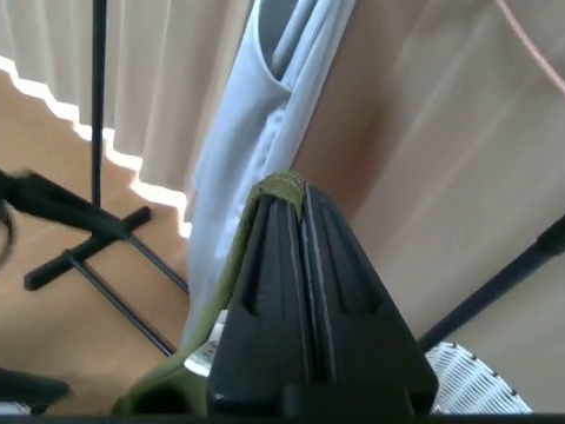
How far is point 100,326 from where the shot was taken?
2.761ft

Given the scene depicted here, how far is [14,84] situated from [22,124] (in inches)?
7.90

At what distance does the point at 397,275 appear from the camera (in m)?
0.86

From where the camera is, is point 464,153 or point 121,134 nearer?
point 464,153

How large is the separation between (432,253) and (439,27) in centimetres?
42.2

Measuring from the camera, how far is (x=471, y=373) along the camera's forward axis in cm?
62.0

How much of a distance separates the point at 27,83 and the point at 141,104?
1.638ft

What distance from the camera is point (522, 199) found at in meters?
0.64

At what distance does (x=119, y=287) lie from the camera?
91.3cm

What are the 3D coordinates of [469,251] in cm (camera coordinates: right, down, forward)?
(35.6, 7.5, 73.6)

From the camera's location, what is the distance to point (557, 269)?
0.68 m

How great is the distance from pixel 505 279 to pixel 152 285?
775 millimetres

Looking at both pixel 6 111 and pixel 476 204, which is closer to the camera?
pixel 476 204

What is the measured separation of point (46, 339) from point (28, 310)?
0.281 ft

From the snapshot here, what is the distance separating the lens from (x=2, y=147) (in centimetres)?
105.9

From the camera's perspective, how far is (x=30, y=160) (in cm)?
105.6

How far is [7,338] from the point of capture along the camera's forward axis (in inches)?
30.46

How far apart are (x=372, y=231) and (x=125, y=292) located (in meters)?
0.60

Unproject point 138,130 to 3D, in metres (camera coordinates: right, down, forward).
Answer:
(-0.388, -0.221, 1.011)

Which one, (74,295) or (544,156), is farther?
(74,295)

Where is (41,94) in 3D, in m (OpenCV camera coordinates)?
(-0.759, -0.370, 1.165)
